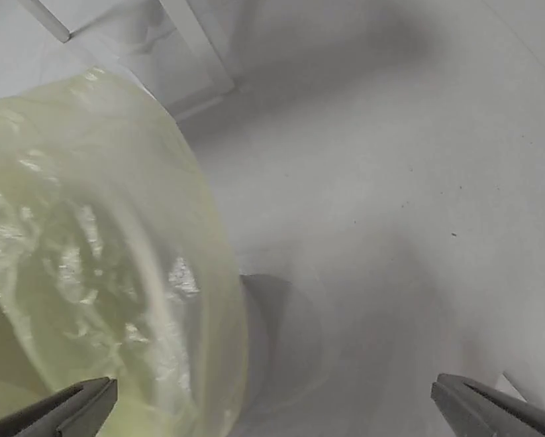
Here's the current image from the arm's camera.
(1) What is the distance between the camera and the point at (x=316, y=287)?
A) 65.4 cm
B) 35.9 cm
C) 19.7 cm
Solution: B
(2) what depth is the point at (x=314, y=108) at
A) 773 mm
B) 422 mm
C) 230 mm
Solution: B
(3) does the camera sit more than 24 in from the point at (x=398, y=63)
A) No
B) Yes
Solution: A
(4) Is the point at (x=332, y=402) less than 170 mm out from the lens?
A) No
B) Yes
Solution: A
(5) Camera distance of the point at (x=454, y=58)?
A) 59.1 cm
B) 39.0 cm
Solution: B
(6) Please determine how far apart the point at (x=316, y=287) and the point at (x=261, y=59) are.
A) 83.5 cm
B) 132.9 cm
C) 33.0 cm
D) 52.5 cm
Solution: C
